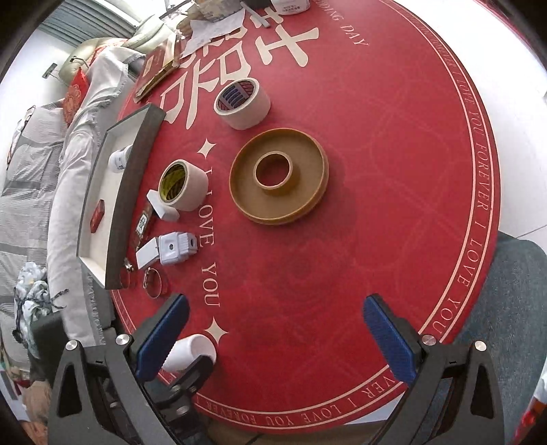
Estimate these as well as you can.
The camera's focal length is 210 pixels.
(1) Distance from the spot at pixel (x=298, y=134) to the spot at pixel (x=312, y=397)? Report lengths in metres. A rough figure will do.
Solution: 0.23 metres
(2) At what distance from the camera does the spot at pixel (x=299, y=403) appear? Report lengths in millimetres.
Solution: 143 millimetres
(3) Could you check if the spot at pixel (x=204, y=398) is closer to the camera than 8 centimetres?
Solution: nope
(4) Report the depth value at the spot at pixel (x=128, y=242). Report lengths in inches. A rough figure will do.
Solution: 10 inches
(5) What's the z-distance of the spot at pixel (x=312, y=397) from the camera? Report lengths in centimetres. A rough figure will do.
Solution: 14 centimetres
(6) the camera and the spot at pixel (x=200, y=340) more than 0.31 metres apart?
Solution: nope
